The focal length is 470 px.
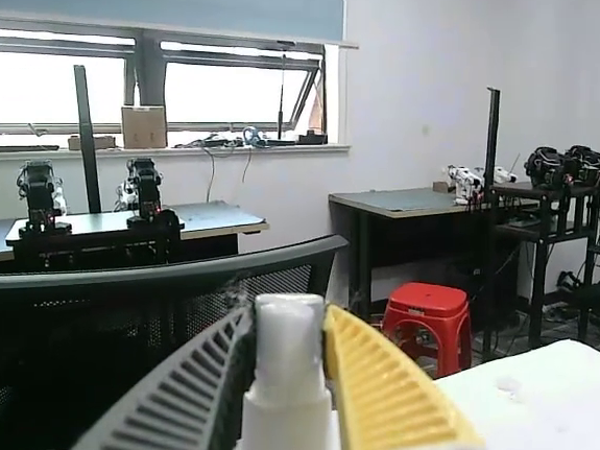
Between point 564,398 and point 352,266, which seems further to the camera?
point 352,266

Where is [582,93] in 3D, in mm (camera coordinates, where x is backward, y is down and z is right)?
(-2393, -659, 1415)

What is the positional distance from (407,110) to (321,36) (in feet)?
1.884

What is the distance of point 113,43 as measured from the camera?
5.928ft

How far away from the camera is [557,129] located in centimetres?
250.2

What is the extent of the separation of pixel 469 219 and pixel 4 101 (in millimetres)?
2007

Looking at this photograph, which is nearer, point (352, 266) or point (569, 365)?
point (569, 365)

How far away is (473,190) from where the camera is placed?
185.8 centimetres

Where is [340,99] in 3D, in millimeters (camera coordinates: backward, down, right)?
(-2151, -570, 185)

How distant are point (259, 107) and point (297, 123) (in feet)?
0.644

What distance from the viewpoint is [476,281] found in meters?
2.051

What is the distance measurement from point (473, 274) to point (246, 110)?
47.64 inches

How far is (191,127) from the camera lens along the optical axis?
1987 millimetres

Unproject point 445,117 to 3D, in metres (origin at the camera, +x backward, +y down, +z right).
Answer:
(-2.389, -0.540, 0.728)

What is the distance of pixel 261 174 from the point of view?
81.71 inches

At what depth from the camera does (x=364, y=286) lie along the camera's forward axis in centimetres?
212.0

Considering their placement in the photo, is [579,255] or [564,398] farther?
[579,255]

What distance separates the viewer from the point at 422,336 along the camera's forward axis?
1664 mm

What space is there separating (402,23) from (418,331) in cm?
140.7

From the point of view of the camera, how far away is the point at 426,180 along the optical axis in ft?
7.952

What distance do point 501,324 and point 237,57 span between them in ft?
5.223
